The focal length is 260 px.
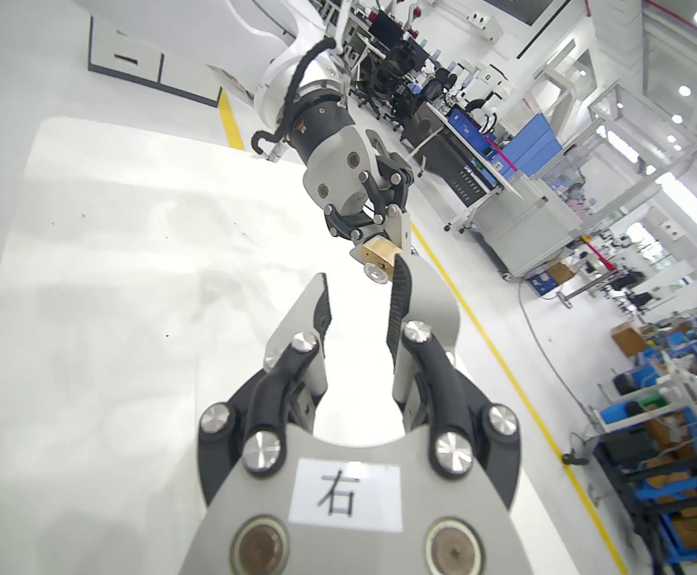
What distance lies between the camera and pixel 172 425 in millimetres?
227

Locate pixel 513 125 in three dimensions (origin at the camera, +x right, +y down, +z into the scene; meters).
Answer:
(3.866, -3.559, 6.107)

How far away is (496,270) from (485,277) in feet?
1.518

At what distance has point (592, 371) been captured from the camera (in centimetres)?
299.9

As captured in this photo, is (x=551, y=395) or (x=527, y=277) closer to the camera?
(x=551, y=395)

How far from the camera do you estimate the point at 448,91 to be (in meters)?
4.236

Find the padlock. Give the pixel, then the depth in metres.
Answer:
(384, 250), 0.196 metres

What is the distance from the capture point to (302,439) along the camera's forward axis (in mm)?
62

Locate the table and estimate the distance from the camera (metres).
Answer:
(109,230), 0.299 metres

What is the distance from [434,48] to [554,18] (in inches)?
98.32

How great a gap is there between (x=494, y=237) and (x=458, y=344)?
196.9 centimetres

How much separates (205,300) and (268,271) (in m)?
0.101

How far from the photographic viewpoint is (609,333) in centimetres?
451.6

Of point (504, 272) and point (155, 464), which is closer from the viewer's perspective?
point (155, 464)

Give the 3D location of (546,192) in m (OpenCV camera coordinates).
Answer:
(2.173, -0.905, 2.862)

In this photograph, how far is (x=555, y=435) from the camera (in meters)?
1.831

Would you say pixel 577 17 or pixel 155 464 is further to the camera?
pixel 577 17

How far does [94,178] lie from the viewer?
0.326m

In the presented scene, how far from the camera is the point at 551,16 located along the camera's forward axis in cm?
459.7
